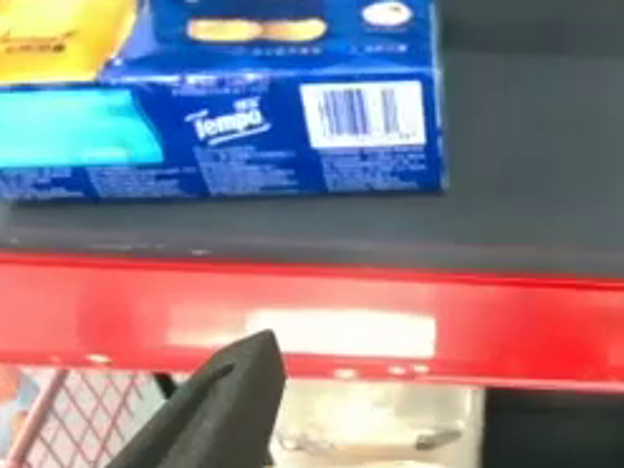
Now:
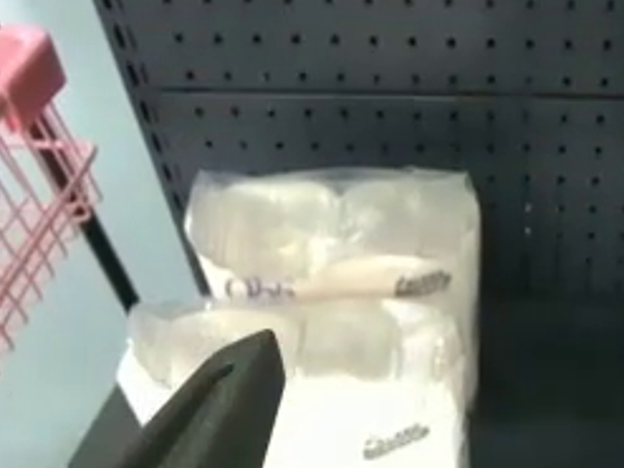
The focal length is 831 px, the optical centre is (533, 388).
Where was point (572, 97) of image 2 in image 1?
hidden
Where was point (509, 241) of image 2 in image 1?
hidden
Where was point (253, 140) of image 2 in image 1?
hidden
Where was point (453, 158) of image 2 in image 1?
hidden
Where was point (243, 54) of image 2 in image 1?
hidden
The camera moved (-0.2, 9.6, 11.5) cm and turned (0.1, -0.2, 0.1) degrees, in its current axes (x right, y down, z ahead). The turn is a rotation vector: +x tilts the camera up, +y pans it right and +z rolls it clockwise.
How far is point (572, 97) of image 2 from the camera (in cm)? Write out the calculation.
Same point in image 1: hidden, so can't triangulate
Estimated depth ≈ 53.4 cm
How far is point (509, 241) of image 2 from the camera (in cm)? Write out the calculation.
Same point in image 1: hidden, so can't triangulate
Estimated depth ≈ 61.7 cm
